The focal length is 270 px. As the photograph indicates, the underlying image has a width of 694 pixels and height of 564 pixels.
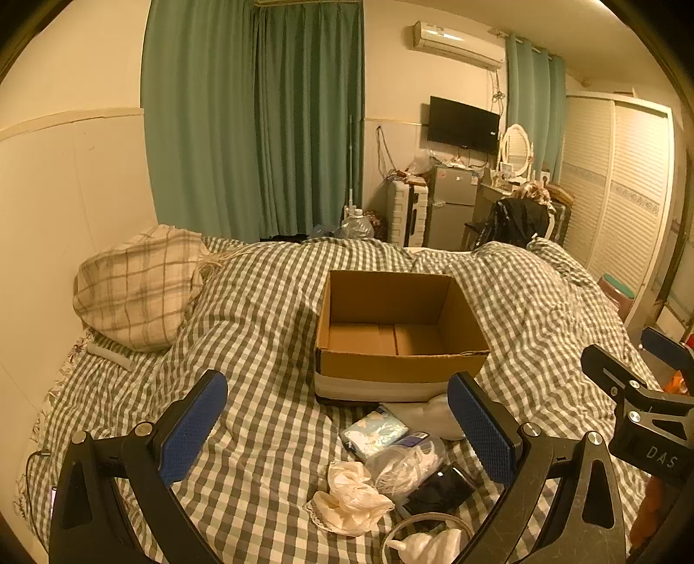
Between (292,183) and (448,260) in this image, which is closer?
(448,260)

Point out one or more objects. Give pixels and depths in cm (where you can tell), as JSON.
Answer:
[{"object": "louvred wardrobe", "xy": [620, 195]}, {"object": "crumpled cream cloth", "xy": [351, 499], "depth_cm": 18.1}, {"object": "plaid pillow", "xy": [139, 286], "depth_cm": 41.2}, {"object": "white round container", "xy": [427, 542]}, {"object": "small fridge", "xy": [449, 213], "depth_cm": 198.1}, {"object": "black pouch", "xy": [438, 490], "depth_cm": 20.1}]

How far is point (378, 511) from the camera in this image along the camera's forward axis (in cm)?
17.5

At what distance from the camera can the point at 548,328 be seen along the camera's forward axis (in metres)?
0.353

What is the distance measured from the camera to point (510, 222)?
1292mm

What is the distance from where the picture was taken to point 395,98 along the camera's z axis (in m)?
1.825

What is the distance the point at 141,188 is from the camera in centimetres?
64.1

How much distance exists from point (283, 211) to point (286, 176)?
1.121 feet

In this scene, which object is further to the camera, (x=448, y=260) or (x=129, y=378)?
(x=448, y=260)

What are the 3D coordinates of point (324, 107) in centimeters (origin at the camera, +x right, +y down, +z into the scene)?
(-11.5, -164.4, 189.6)

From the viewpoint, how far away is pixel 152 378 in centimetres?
36.6

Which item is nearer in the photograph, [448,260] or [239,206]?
[448,260]

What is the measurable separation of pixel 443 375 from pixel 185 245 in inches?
20.06

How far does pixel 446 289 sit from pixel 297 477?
14.91 inches

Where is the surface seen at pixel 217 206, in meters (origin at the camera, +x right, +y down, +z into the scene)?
(-0.703, -0.528, 1.386)

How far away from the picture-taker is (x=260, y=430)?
0.850ft

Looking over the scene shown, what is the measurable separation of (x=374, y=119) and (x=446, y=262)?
1.958 meters

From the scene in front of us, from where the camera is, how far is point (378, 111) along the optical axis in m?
1.908
